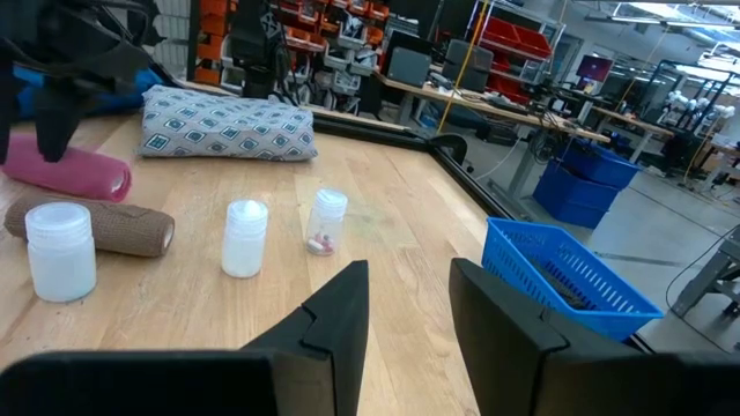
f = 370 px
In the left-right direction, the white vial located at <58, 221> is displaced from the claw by 8 inches to the left.
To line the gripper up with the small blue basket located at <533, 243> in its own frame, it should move 7 inches to the right and 6 inches down.
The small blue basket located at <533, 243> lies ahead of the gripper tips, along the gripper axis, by 12 inches.
